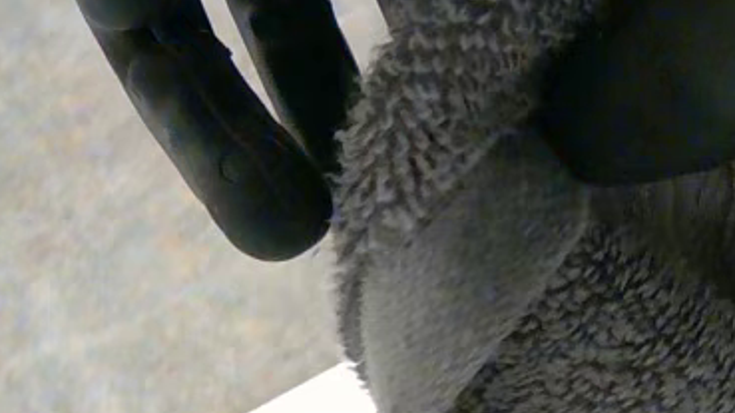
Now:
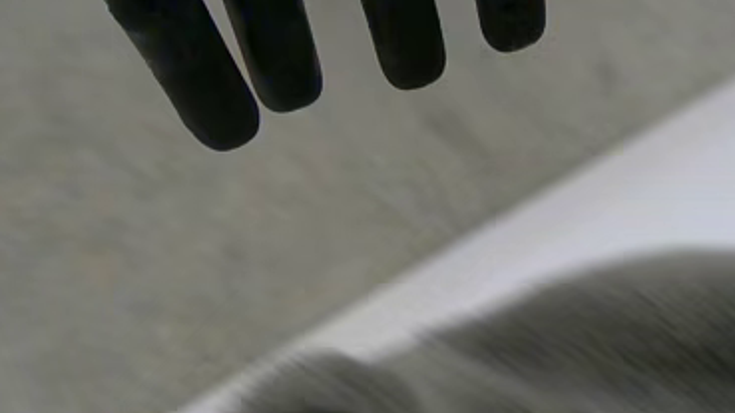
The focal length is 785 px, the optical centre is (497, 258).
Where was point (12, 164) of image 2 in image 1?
[101, 152]
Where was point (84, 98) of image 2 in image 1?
hidden
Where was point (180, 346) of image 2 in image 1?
[259, 341]
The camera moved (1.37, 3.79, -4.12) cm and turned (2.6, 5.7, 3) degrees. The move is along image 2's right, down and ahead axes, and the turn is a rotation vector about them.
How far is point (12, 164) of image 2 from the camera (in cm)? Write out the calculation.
Same point in image 1: (101, 152)
Lens distortion: small
Corrected for the turn = (101, 152) rotated by (-2.6, -5.7, -3) degrees = (-5, 207)
Disparity in y = 207 - 164 = 43 px
Pixels from centre = 207 - 258 = -51 px
Depth = (focal length × move down - pixels from centre × move ahead) / disparity = (785 × 3.79 - (-51) × (-4.12)) / 43 = (2975.15 - 210.12) / 43 = 2765.03 / 43 = 64.3 cm
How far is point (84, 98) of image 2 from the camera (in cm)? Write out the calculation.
Same point in image 1: hidden, so can't triangulate
Depth by eye ≈ 64.9 cm
